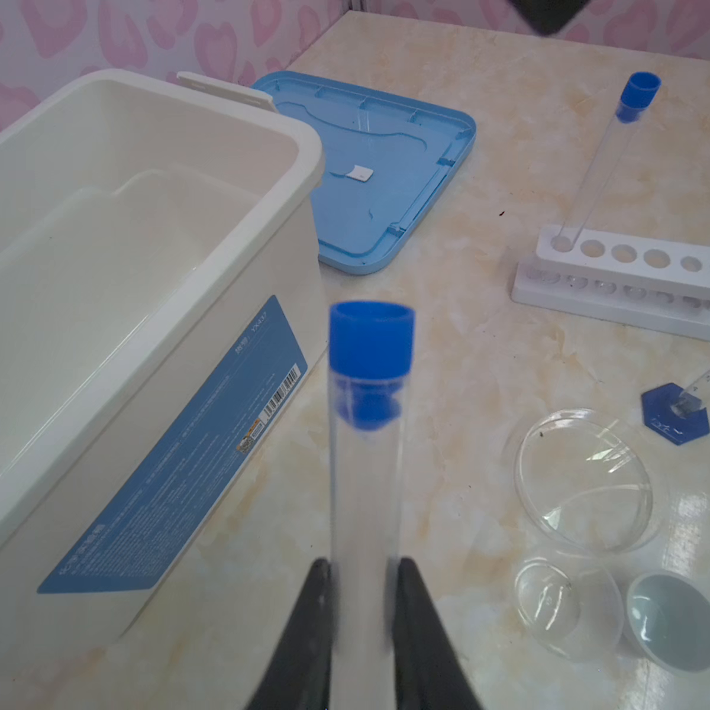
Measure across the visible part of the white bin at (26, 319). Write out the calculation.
True size ≈ 35.0 cm
Opposite edges: (67, 87), (67, 654)
Size in the image = 654 - 87 = 567 px
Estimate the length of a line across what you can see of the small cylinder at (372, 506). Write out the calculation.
True size ≈ 1.4 cm
Opposite edges: (331, 505), (400, 507)
Size in the image = sqrt((400 - 331)^2 + (507 - 505)^2) = 69 px
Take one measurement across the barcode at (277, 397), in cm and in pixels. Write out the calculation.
True size ≈ 4.8 cm
Opposite edges: (261, 422), (298, 368)
Size in the image = sqrt((298 - 261)^2 + (422 - 368)^2) = 65 px
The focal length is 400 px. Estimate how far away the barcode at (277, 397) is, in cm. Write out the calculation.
Depth = focal length * true size / size in the image = 400 * 4.8 / 65 = 29.5 cm
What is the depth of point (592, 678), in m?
0.228
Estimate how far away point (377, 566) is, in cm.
8.0
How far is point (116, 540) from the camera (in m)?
0.215
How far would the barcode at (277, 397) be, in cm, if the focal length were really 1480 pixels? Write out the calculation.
Depth = focal length * true size / size in the image = 1480 * 4.8 / 65 = 109.3 cm
